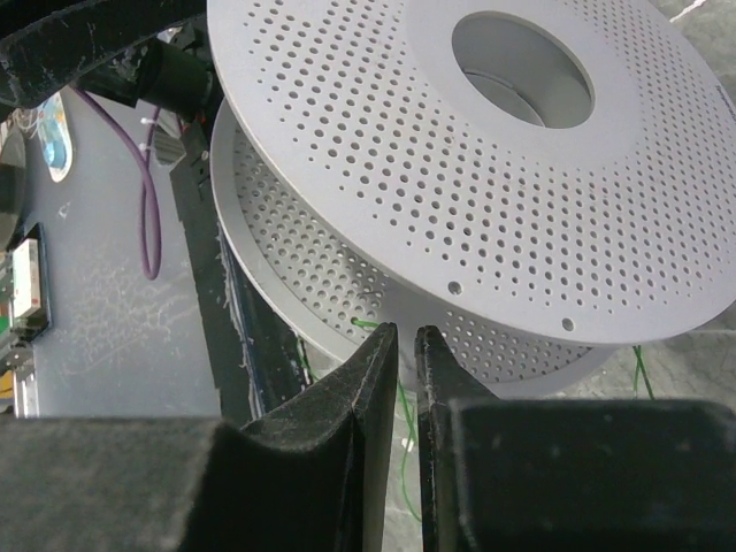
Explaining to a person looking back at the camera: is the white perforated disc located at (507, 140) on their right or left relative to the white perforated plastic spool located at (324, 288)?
left
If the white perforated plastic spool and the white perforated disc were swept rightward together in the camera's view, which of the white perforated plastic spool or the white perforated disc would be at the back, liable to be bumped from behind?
the white perforated plastic spool
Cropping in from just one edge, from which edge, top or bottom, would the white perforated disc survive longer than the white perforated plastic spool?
bottom
